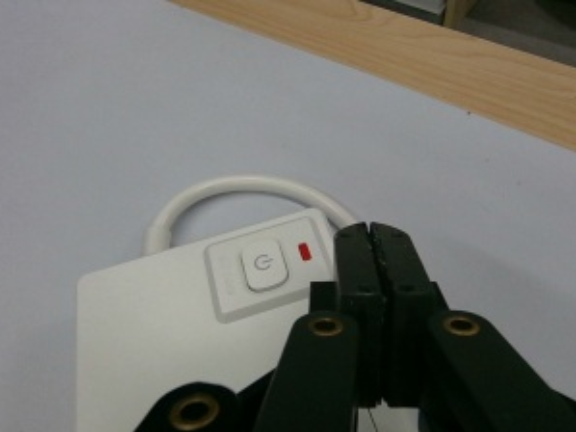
Looking at the picture, what's the actual width of the switch located at (262, 261) in metres? Just the number.
0.013
How far does the switch located at (262, 261) lie from the point of view of this shot in metres? Just the number.
0.133
